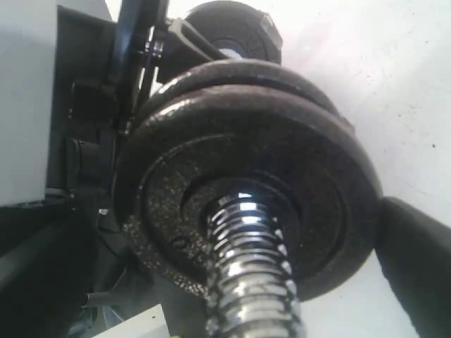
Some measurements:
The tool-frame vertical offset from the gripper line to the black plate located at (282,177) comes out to 3 cm up.
